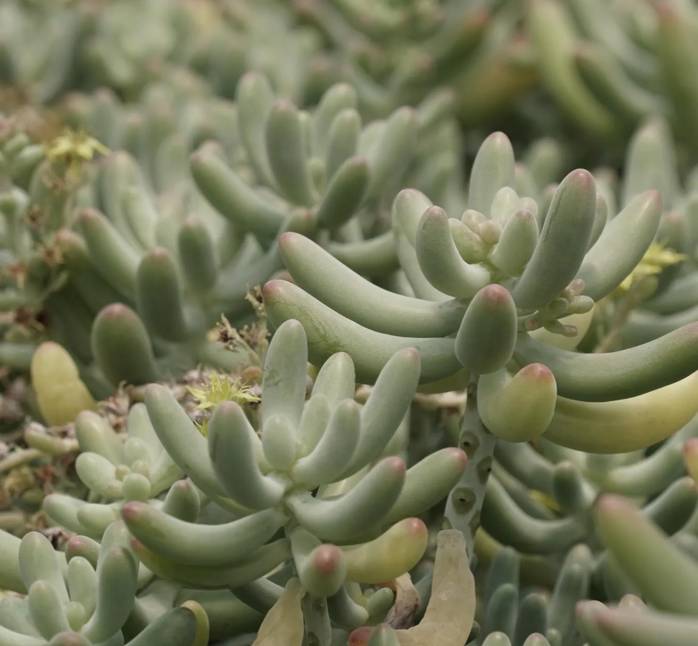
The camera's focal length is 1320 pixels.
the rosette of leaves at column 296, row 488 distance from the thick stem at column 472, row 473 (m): 0.037
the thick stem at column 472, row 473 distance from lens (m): 0.238
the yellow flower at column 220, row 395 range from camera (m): 0.235
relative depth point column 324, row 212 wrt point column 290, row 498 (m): 0.079
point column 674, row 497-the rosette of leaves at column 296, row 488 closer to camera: rosette of leaves at column 296, row 488
